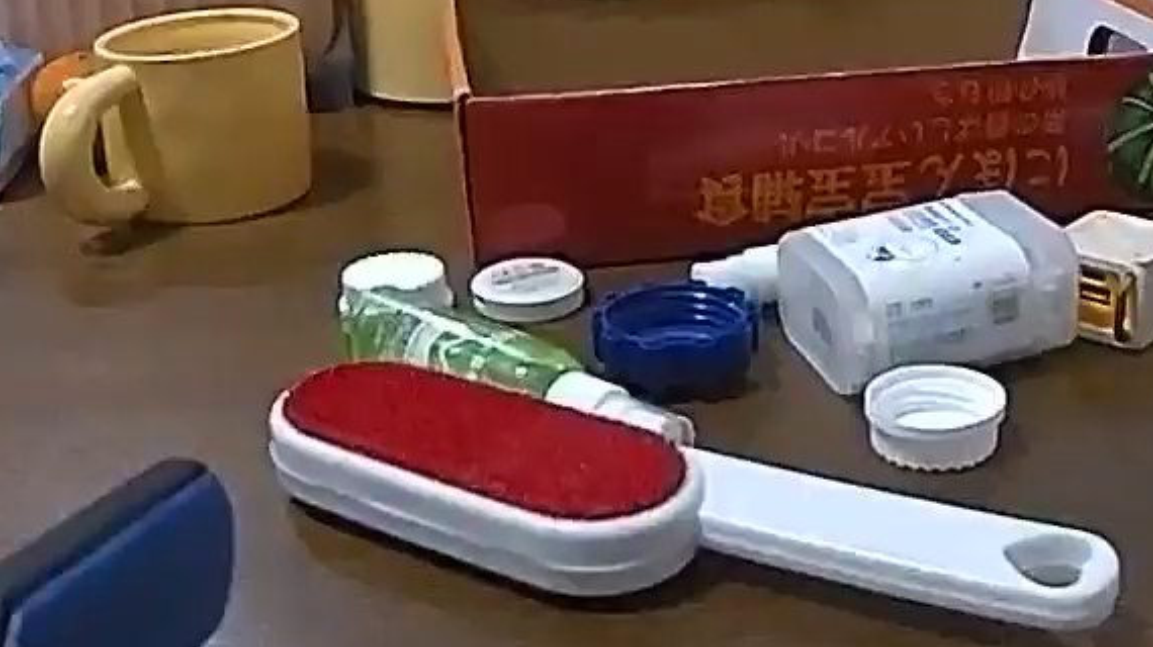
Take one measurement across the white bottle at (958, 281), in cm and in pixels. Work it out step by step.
Physical size ≈ 9.8 cm
Opposite edges: (784, 321), (1074, 256)
Size in pixels = √((1074 − 784)² + (321 − 256)²) = 297 px
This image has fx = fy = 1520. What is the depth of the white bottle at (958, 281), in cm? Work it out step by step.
Distance = focal length × physical size / size in pixels = 1520 × 9.8 / 297 = 50.2 cm
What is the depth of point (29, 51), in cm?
73.2
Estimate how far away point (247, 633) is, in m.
0.353
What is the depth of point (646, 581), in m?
0.364
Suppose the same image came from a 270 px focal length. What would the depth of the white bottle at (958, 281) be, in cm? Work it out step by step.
Distance = focal length × physical size / size in pixels = 270 × 9.8 / 297 = 8.9 cm
